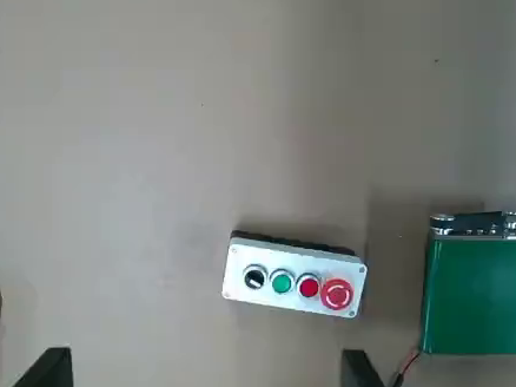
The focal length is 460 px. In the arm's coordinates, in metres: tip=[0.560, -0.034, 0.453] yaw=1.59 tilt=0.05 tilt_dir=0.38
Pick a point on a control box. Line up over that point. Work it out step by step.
Control box: pixel (293, 280)
Where the gripper would land: (227, 187)
Error right in the picture ≈ 0.080 m
Error up in the picture ≈ -0.105 m
Picture right, in the arm's axes = (cos(yaw), sin(yaw)) = (cos(1.59), sin(1.59)) = (-0.019, 1.000)
Picture up, in the arm's axes = (-sin(yaw), cos(yaw)) = (-1.000, -0.019)
Move = error right × picture right + error up × picture up = 0.080 × (-0.019, 1.000) + (-0.105) × (-1.000, -0.019) = (0.103, 0.082) m
Goal = tip + move = (0.560, -0.034) + (0.103, 0.082) = (0.663, 0.048) m
Distance to move = √(0.103² + 0.082²) = 0.132 m
Lined up before the move (within 0.02 m)? 0.132 ≥ 0.02, so no
